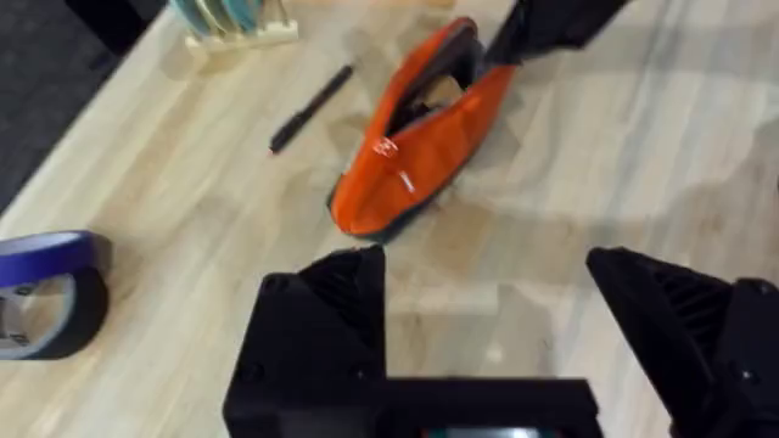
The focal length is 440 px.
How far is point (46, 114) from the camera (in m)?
1.510
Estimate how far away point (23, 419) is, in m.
0.396
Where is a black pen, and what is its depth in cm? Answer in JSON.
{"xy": [293, 125], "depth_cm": 46.8}
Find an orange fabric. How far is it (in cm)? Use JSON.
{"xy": [396, 177], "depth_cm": 36.9}
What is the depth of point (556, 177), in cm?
44.8
